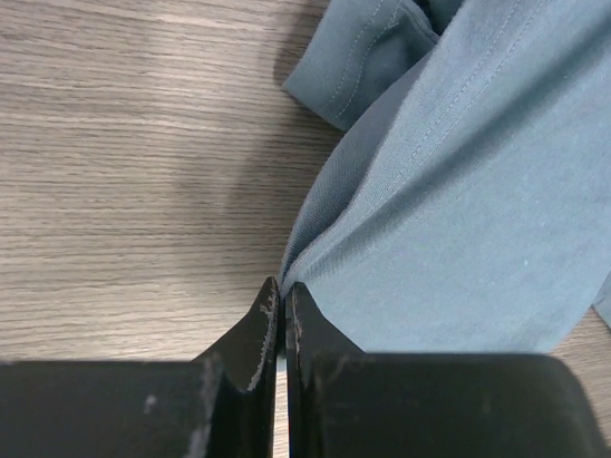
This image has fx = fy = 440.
less depth (the surface at 146,305 vs the surface at 389,143): the surface at 389,143
the surface at 535,157 camera distance: 20 cm
the surface at 0,130 camera range: 14 cm
